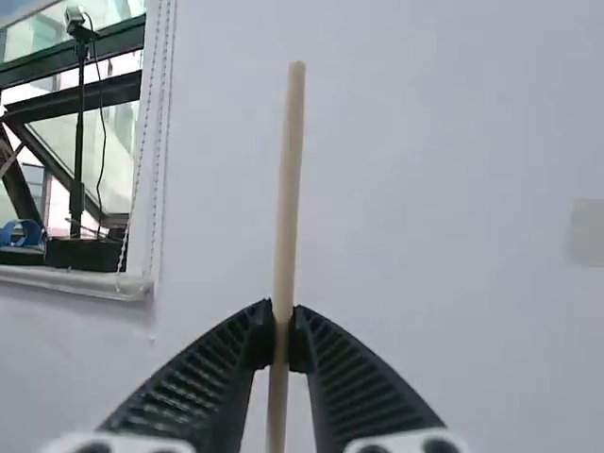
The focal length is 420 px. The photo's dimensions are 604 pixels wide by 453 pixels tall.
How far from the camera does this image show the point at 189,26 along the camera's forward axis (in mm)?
564

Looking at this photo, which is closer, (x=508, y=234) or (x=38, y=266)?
(x=508, y=234)

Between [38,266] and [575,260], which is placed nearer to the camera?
[575,260]

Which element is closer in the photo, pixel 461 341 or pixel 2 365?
pixel 461 341

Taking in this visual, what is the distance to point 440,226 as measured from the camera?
40.8 cm

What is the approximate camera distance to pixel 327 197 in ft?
1.51

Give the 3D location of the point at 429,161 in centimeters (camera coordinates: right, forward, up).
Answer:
(11.5, 41.4, 6.3)

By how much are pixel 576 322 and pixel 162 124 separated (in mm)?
520

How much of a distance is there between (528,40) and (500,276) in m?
0.21

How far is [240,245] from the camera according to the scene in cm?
51.1

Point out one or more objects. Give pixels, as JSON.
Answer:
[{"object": "chopstick", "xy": [288, 170]}]

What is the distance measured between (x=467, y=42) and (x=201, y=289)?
402 millimetres

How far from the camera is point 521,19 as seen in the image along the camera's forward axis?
37.9 cm

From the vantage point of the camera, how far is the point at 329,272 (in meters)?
0.46

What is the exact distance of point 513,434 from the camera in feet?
1.25

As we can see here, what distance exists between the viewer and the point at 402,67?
42.9cm

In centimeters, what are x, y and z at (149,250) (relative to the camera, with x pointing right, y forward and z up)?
(-21.7, 57.4, -3.2)

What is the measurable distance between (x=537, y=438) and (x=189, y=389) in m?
0.39
